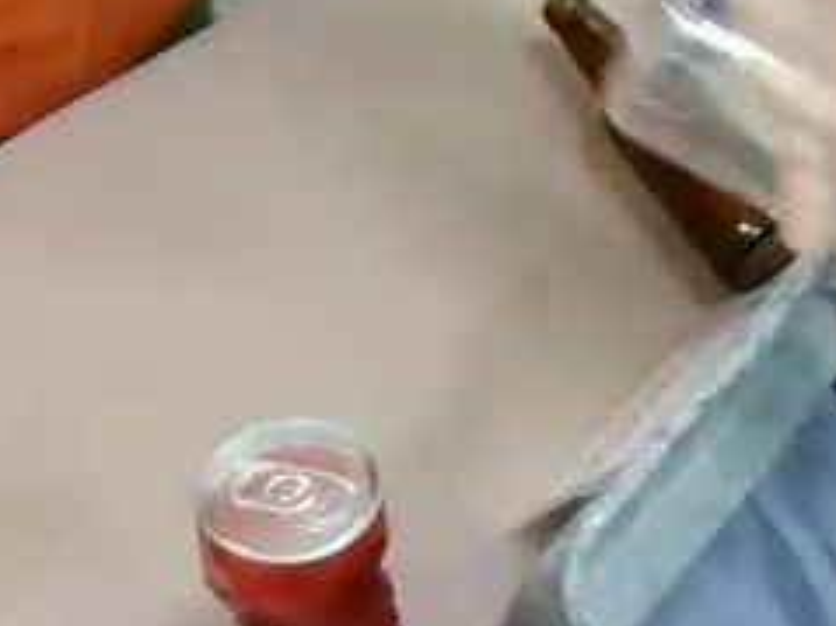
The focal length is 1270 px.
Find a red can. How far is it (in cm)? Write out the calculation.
Position in the image: (295, 533)
Opposite edges: (224, 601), (387, 580)
Size in the image = √((387 - 224)² + (601 - 580)²) = 164 px
True size ≈ 4.7 cm
Depth = focal length × true size / size in the image = 1270 × 4.7 / 164 = 36.4 cm
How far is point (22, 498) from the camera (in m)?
0.45
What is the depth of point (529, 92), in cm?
63.9
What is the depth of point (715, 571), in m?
0.50
